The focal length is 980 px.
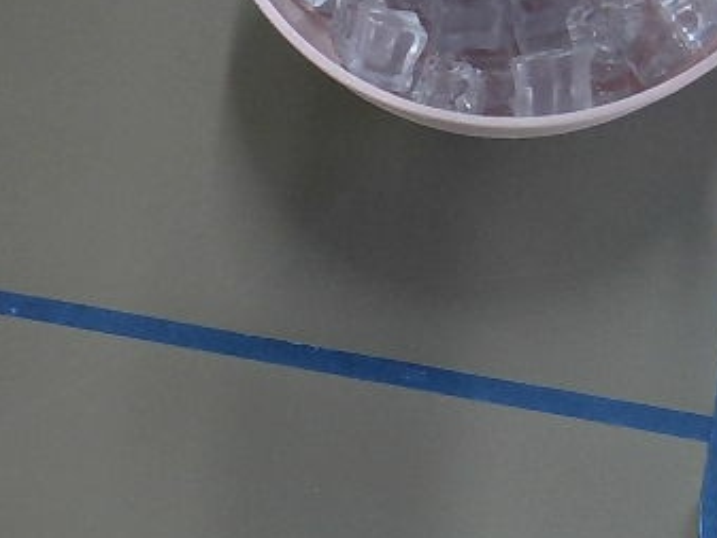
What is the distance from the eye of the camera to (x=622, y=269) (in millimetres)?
385

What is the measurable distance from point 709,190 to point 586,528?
0.461ft

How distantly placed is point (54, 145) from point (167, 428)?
128mm

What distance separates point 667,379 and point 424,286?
3.98 inches

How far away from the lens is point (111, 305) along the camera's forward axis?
0.406 m

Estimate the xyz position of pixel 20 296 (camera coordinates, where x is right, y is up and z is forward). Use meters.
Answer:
(-0.140, -0.012, 0.411)

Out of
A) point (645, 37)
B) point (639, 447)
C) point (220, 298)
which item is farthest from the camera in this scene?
point (220, 298)

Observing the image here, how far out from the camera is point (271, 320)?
39.8cm

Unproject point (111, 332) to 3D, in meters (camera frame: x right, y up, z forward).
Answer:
(-0.101, -0.026, 0.404)

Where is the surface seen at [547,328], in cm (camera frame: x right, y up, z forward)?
(7.5, -2.4, 38.5)

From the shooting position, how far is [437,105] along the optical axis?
0.345 m

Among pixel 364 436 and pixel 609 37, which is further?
pixel 364 436

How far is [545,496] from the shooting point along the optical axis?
0.377 m

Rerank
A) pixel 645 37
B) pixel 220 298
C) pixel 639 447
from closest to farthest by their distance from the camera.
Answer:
pixel 645 37 → pixel 639 447 → pixel 220 298

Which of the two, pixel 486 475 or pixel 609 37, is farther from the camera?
pixel 486 475

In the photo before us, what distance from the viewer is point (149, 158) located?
16.24 inches

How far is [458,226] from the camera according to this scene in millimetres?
395

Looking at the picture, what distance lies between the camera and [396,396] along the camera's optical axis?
388mm

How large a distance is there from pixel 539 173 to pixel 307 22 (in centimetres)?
11.1

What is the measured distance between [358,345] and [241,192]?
8.0 centimetres

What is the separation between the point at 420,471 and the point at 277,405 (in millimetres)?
63

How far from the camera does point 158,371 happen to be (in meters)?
0.400

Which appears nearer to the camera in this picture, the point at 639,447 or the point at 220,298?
the point at 639,447
